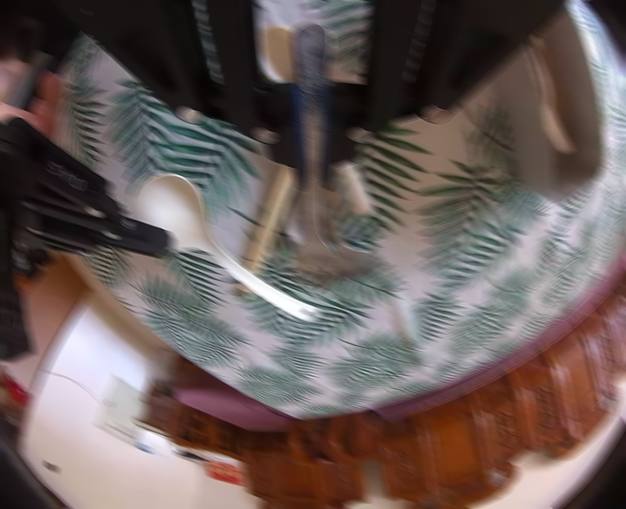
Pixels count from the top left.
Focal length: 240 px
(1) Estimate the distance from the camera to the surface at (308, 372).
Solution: 35.0 centimeters
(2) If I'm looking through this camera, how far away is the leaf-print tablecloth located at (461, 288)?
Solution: 24.6 centimeters
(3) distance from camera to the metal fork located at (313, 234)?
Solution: 13.9 centimeters
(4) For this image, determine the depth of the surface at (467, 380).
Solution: 68.0 centimeters
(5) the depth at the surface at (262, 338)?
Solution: 29.7 centimeters
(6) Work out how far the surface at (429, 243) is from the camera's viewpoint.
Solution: 21.1 centimeters
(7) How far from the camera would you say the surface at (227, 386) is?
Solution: 72.3 centimeters
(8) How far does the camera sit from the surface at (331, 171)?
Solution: 10.4 centimeters
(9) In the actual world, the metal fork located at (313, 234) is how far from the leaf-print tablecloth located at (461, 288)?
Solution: 21.5 centimeters
